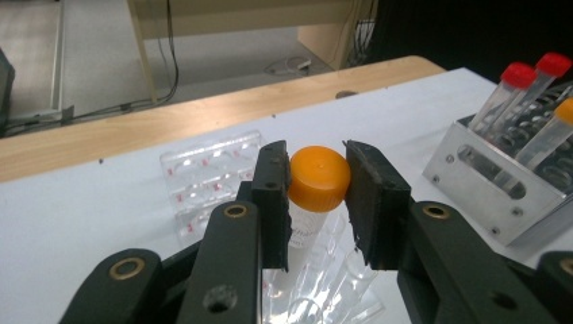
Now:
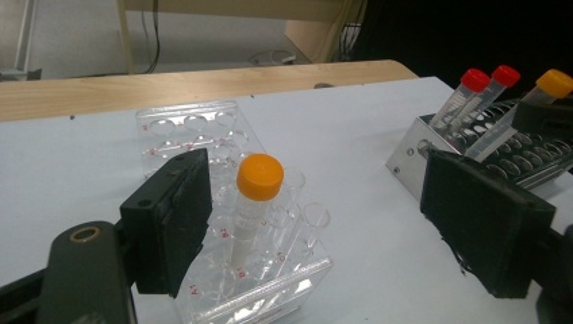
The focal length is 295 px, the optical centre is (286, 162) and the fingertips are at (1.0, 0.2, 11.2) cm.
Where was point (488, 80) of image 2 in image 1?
[533, 73]
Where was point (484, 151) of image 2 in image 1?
[540, 153]
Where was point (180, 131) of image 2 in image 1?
[205, 171]
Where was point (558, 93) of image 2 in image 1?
out of view
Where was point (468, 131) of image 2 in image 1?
[513, 129]
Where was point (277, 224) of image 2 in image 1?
[318, 267]
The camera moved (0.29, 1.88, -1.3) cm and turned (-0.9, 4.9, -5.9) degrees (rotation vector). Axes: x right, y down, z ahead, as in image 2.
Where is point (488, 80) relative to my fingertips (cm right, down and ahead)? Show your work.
Same point in image 1: (533, 73)
Lens distortion: small, but there's too little parallax to triangulate reliably
Depth ≈ 25.4 cm
Right of the camera ≈ 17.7 cm
Down from the camera ≈ -7.1 cm
From the fingertips = (right, down, depth) - fingertips = (17.7, -7.1, 25.4) - (1.0, 0.2, 11.2) = (16.7, -7.3, 14.2) cm
Between the fingers? no
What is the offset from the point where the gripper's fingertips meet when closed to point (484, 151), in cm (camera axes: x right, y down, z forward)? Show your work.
Same point in image 1: (540, 153)
Lens distortion: small
Without the rotation = (540, 153) rotated by (0.9, -4.9, 5.9) degrees = (499, 172)
Shift in y = 172 - 151 = 21 px
Pixels from centre = 172 - 162 = 10 px
Depth = (focal length * move down - pixels from centre * move ahead) / shift = (295 * 1.88 - 10 * (-1.3)) / 21 = (554.6 - (-13)) / 21 = 567.6 / 21 = 27.0 cm
Right of the camera ≈ 18.4 cm
Down from the camera ≈ -0.9 cm
From the fingertips = (right, down, depth) - fingertips = (18.4, -0.9, 27.0) - (1.0, 0.2, 11.2) = (17.4, -1.1, 15.8) cm
Between the fingers? no
